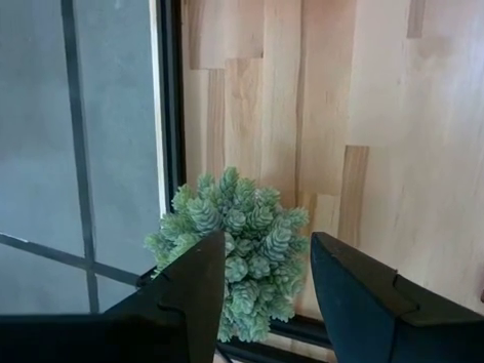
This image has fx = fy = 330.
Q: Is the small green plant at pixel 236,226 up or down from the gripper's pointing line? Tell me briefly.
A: Shift down.
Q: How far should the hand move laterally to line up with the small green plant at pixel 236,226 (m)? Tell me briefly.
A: 0.013 metres to the left, more or less.
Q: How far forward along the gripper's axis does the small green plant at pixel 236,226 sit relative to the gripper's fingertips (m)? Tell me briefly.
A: The small green plant at pixel 236,226: 0.144 metres.
